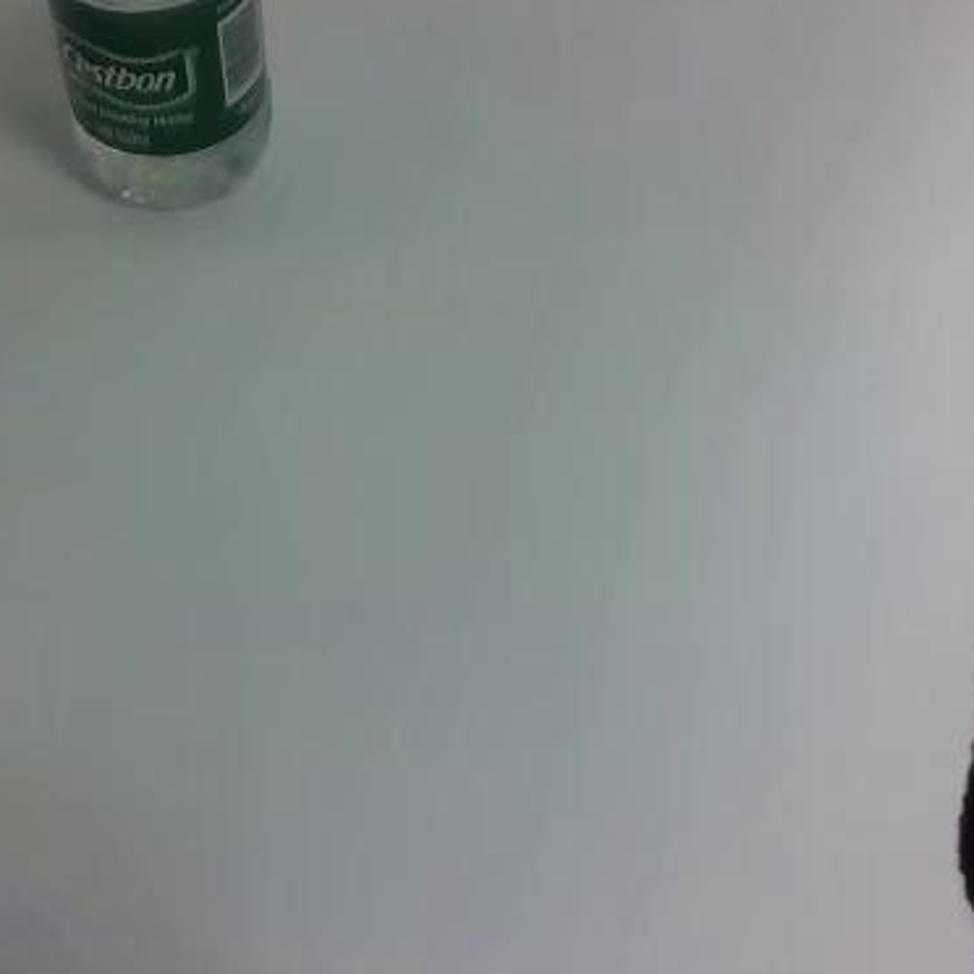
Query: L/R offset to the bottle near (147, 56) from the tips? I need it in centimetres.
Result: Left: 5.4 centimetres
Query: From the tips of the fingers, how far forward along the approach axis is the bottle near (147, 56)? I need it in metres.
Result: 0.325 metres
